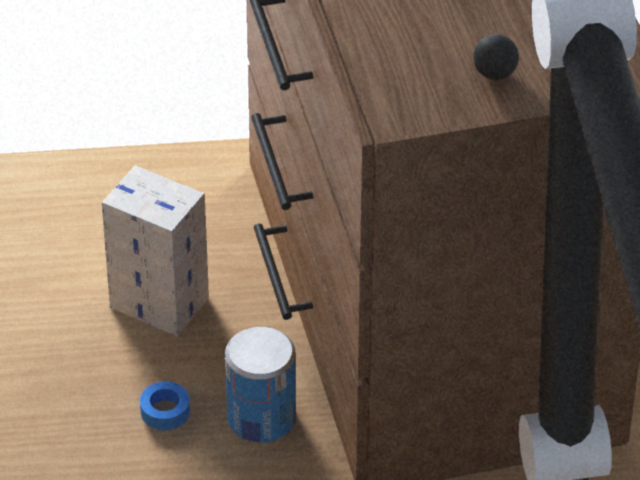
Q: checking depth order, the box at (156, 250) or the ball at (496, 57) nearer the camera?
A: The ball, it seems.
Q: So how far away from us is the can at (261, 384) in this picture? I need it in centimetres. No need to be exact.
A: Around 278 centimetres.
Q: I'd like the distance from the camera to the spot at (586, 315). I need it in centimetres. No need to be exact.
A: Somewhere near 249 centimetres.
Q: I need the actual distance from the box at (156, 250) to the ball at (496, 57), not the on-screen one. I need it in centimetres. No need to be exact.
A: Straight line: 55 centimetres.
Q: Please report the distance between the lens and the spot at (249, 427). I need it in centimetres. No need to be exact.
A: Estimated at 283 centimetres.
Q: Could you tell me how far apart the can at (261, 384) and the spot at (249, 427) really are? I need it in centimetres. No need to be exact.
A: About 7 centimetres, straight-line.
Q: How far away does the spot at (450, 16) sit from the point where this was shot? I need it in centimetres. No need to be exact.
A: Estimated at 257 centimetres.
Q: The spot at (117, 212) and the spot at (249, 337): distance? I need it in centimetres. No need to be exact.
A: ~20 centimetres
